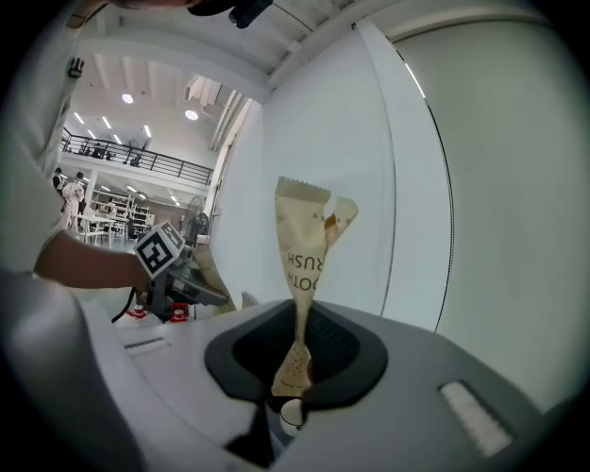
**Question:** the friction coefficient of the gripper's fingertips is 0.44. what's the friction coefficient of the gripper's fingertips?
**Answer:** it's 0.44.

**Question:** What distance separates the spot at (201, 194) from the camera, in cm? Reply in plain English.
**Answer:** The camera depth at the spot at (201, 194) is 567.4 centimeters.

**Question:** Ranking the toothbrush packet seen at (301, 247) and the spot at (254, 186) by distance from the camera, which comes out farther? Reply in plain English.
**Answer:** Seen from the camera, of the toothbrush packet seen at (301, 247) and the spot at (254, 186) the further one is the spot at (254, 186).

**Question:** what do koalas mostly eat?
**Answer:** koalas mostly eat eucalyptus leaves.

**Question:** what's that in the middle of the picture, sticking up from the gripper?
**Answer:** a twisted paper toothbrush wrapper

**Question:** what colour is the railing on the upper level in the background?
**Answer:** the railing is black.

**Question:** please estimate depth for the spot at (225, 210)
Give it in cm. Reply in plain English.
**Answer:** The photo places the spot at (225, 210) at a depth of 144.7 centimeters.

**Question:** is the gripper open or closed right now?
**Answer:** it's closed, pinching the thing it's holding.

